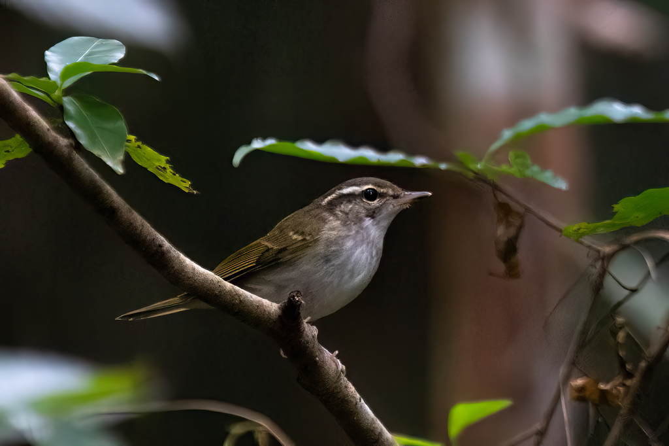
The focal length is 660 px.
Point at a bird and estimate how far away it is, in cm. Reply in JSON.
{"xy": [311, 252], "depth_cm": 26.7}
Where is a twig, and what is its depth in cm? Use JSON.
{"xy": [534, 211], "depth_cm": 23.5}
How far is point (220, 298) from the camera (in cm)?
18.8
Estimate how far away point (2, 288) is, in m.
0.278
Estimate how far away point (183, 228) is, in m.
0.303
